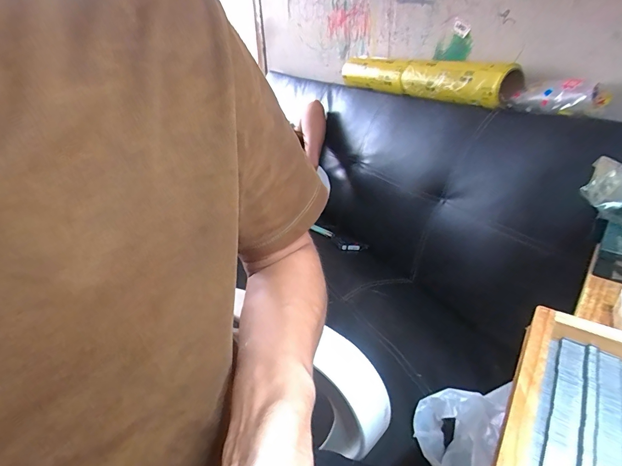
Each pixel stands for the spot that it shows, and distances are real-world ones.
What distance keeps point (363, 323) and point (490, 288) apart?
297mm

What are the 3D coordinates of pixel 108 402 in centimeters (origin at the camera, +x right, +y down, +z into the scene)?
(-12.1, 10.1, 21.5)

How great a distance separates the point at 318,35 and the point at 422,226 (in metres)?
1.141

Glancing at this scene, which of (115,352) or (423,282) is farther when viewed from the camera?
(423,282)

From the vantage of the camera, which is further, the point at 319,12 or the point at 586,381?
the point at 319,12

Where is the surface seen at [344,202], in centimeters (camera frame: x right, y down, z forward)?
(10.8, -9.8, 117.8)

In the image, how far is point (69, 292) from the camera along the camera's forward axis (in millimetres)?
171

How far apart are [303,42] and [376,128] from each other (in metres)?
0.904

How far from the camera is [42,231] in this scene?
0.157 metres

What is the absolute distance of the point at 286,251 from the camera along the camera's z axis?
33.9cm

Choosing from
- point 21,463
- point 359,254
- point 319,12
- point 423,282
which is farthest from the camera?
point 319,12

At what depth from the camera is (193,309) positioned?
238mm

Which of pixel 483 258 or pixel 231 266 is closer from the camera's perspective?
pixel 231 266

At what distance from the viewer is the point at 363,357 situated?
1.336 ft

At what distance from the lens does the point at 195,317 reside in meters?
0.240

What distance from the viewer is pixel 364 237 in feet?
3.586

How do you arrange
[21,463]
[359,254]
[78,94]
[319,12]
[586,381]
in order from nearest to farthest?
1. [78,94]
2. [21,463]
3. [586,381]
4. [359,254]
5. [319,12]

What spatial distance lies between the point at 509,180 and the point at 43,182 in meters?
0.814

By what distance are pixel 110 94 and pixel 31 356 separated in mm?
129

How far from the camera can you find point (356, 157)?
3.889ft

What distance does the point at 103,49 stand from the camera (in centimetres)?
17.2

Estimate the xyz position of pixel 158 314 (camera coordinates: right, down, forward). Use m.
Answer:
(-0.096, 0.051, 0.226)

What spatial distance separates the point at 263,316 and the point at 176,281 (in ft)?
0.299
